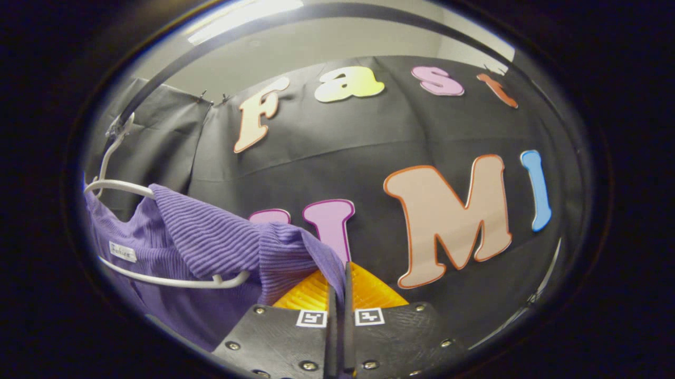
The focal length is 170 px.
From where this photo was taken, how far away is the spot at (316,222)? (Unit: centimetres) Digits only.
37.9

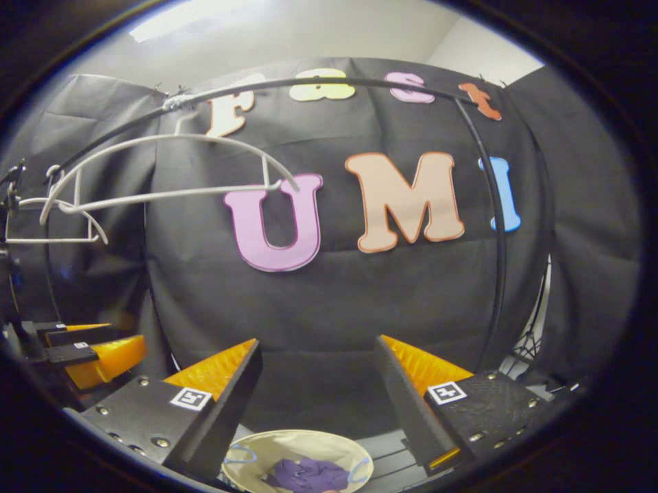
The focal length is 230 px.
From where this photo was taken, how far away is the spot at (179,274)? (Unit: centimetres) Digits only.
53.2

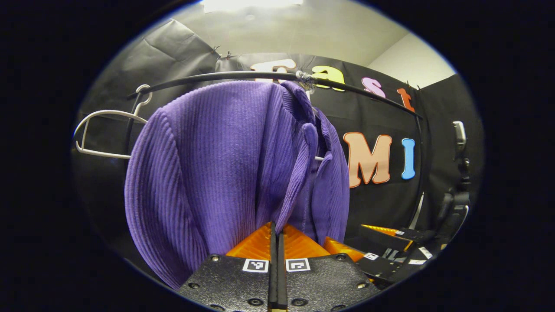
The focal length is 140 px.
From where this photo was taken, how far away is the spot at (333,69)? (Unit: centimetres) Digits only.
60.5

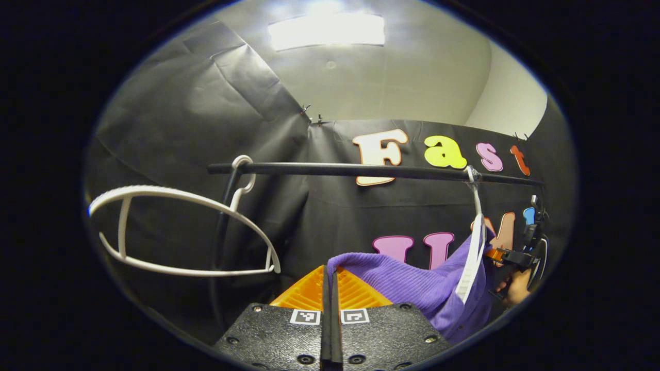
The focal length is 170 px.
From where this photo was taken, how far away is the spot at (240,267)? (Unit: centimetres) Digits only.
32.6

